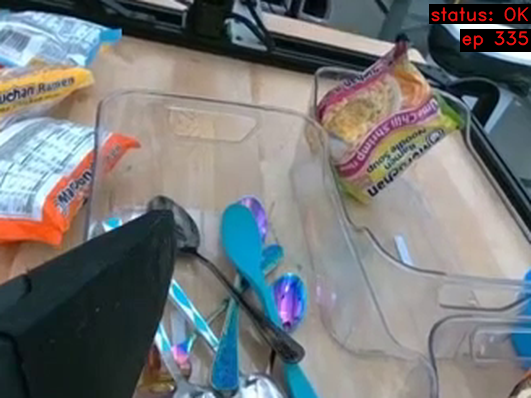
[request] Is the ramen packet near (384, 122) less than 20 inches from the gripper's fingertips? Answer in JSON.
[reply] {"result": true}
